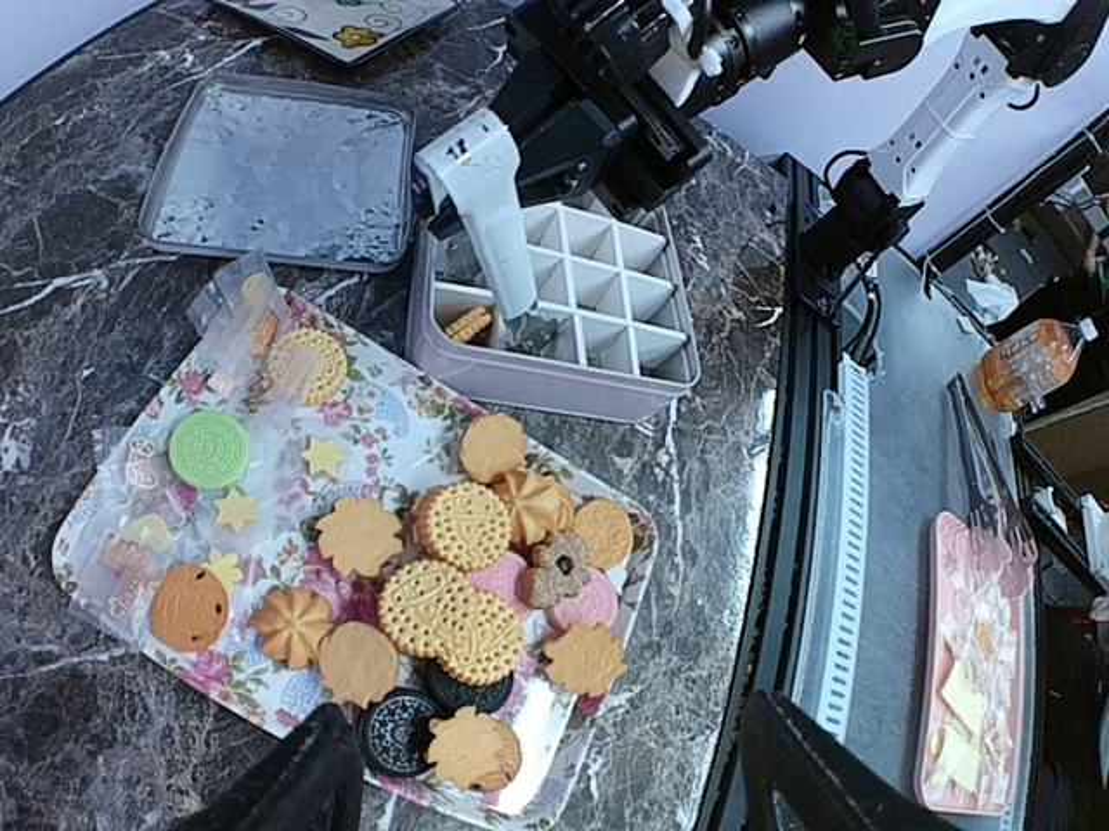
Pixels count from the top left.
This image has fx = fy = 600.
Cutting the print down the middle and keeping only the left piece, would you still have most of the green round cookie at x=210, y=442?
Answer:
yes
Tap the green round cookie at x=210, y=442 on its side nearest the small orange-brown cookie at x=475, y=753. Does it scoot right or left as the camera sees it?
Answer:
left
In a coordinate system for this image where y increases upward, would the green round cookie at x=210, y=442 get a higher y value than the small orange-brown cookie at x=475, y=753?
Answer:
yes
